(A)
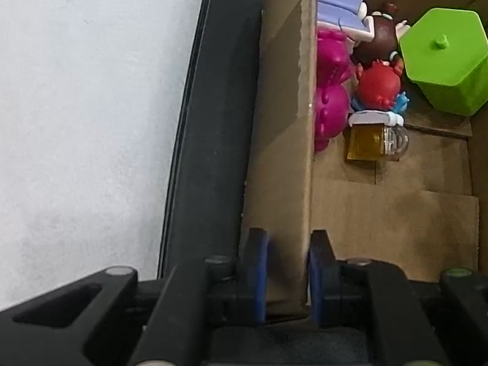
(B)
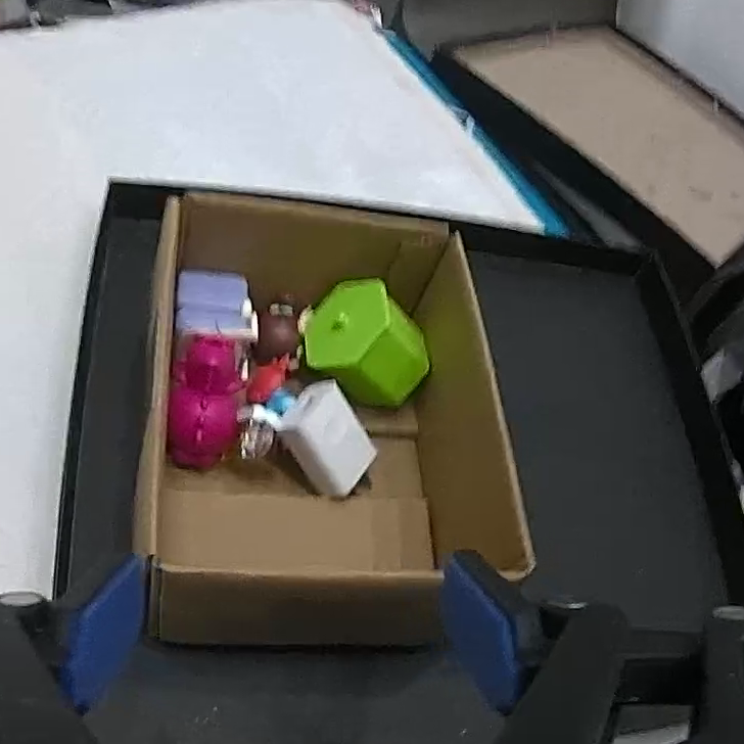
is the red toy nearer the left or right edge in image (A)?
right
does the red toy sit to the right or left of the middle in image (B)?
left
